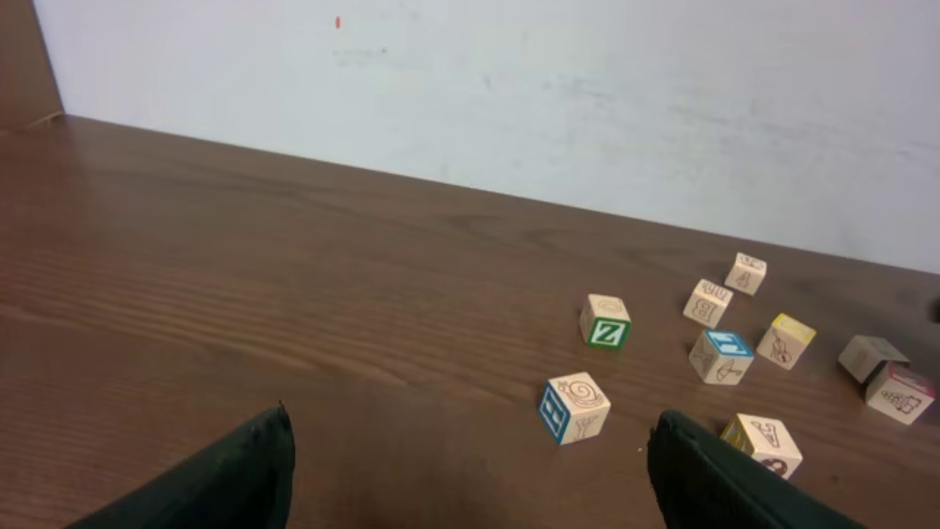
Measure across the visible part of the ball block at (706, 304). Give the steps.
True span ≈ 3.5 cm
Edge pixels: (699, 321), (716, 285)
Apparent span = √((716 − 699)² + (321 − 285)²) = 40 px
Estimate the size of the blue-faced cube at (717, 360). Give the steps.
True span ≈ 4.5 cm
Edge pixels: (705, 381), (735, 333)
Apparent span = √((735 − 705)² + (381 − 333)²) = 57 px
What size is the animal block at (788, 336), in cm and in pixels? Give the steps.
True span ≈ 3.8 cm
Edge pixels: (774, 361), (797, 322)
Apparent span = √((797 − 774)² + (361 − 322)²) = 45 px
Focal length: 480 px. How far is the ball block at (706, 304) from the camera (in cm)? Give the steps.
Distance from the camera = focal length × true span ÷ apparent span = 480 × 3.5 ÷ 40 = 42.0 cm
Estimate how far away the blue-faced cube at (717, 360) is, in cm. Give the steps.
Distance from the camera = focal length × true span ÷ apparent span = 480 × 4.5 ÷ 57 = 37.9 cm
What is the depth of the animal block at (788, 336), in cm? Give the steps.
Distance from the camera = focal length × true span ÷ apparent span = 480 × 3.8 ÷ 45 = 40.5 cm
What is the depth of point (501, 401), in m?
0.317
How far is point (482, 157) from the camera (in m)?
0.581
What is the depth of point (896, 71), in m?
0.498
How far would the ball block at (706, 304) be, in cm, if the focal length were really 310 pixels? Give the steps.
Distance from the camera = focal length × true span ÷ apparent span = 310 × 3.5 ÷ 40 = 27.1 cm
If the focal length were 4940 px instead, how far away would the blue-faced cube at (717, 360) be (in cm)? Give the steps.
Distance from the camera = focal length × true span ÷ apparent span = 4940 × 4.5 ÷ 57 = 390.0 cm
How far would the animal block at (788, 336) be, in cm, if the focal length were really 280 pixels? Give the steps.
Distance from the camera = focal length × true span ÷ apparent span = 280 × 3.8 ÷ 45 = 23.6 cm
